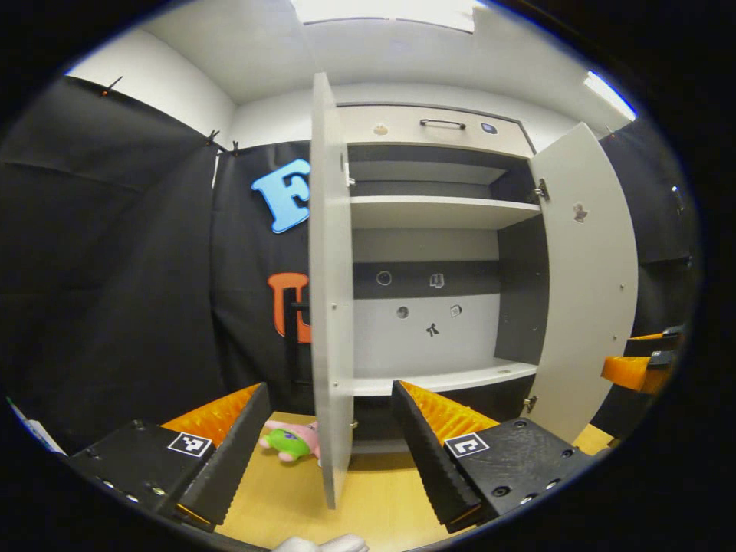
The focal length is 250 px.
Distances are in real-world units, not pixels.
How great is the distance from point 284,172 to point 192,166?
15.17 inches

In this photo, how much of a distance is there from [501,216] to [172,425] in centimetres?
62.4

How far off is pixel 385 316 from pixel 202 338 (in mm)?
678

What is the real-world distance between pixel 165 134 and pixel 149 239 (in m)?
0.459

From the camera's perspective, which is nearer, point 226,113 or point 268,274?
point 268,274

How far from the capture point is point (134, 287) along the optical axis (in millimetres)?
478

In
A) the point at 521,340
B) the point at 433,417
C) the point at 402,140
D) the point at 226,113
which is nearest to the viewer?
the point at 433,417

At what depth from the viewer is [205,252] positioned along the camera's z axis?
0.786 m

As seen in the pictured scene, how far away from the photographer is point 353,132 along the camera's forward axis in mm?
399

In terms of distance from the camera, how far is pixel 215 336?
777 millimetres

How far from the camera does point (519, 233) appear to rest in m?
0.537

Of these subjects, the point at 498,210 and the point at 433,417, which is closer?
the point at 433,417

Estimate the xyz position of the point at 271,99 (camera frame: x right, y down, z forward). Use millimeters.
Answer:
(-646, -1491, 1247)

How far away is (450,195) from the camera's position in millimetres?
631

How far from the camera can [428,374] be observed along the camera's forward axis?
58.4cm

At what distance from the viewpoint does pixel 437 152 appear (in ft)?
1.452

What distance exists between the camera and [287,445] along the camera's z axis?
0.446 meters

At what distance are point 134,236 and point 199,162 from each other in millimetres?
459

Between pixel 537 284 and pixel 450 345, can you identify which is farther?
pixel 450 345

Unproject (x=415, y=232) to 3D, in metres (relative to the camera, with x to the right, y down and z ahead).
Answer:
(0.129, -0.131, 0.644)

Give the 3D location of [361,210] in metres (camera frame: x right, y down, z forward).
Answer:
(-0.010, -0.137, 0.436)

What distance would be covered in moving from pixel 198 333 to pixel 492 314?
0.991 meters

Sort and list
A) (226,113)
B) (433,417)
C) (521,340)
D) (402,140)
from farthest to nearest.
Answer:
(226,113) > (521,340) > (402,140) > (433,417)
